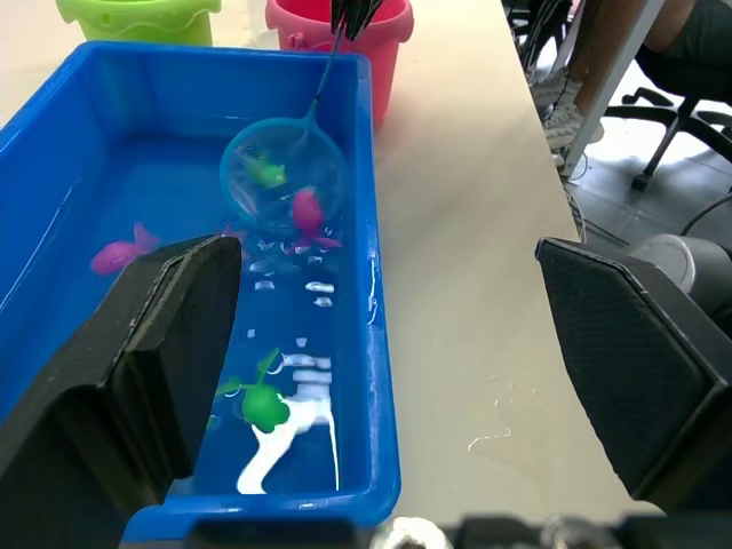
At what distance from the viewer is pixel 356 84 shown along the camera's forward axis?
26.4 centimetres

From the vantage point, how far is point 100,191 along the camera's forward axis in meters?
0.276

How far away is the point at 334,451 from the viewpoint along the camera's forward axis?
18.4 centimetres

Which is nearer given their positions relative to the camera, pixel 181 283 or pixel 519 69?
pixel 181 283

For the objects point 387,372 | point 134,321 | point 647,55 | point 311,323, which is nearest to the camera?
point 134,321

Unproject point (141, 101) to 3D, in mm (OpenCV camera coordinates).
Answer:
(-153, -119, 301)

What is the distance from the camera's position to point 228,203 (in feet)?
0.891

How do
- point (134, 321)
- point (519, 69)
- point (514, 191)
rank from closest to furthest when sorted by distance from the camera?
point (134, 321), point (514, 191), point (519, 69)

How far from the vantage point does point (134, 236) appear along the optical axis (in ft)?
0.834

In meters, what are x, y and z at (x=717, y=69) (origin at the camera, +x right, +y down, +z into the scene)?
(0.870, -0.511, 1.087)

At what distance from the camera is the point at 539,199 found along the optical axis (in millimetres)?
329

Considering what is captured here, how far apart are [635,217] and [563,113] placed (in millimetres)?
385

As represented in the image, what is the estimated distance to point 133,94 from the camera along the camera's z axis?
297 mm

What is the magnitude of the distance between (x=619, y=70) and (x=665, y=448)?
4.425 ft

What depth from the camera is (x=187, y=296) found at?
0.065 m

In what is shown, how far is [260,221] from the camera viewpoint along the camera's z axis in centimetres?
25.1

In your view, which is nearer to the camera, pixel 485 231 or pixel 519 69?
pixel 485 231

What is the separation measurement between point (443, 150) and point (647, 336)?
1.048ft

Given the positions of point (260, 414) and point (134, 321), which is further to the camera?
point (260, 414)

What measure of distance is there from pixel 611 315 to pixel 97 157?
12.27 inches

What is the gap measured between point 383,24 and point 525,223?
0.539ft

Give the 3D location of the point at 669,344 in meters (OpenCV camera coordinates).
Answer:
(0.042, 0.009, 0.060)

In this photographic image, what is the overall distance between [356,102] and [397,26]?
0.305 feet
